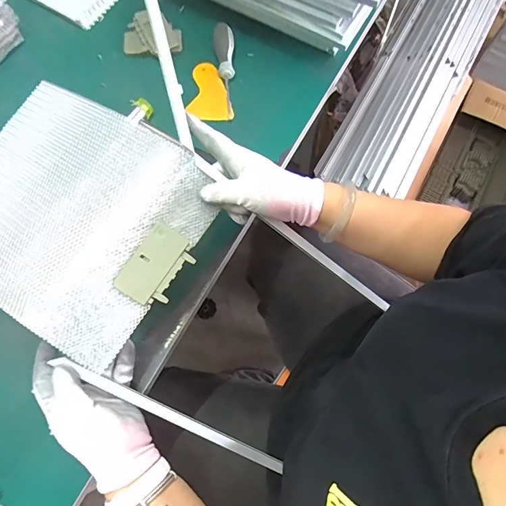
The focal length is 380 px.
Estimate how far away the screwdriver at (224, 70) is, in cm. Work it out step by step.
Opposite edges: (221, 22), (230, 119)
Physical size across the line of sight ≈ 14.4 cm
Size in pixels = √((230 − 221)² + (119 − 22)²) = 97 px
Depth = focal length × physical size ÷ size in pixels = 380 × 14.4 ÷ 97 = 56.4 cm
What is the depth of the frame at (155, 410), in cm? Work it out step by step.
Opposite edges: (53, 360), (282, 468)
Physical size across the line of sight ≈ 28.9 cm
Size in pixels = √((282 − 53)² + (468 − 360)²) = 253 px
Depth = focal length × physical size ÷ size in pixels = 380 × 28.9 ÷ 253 = 43.4 cm
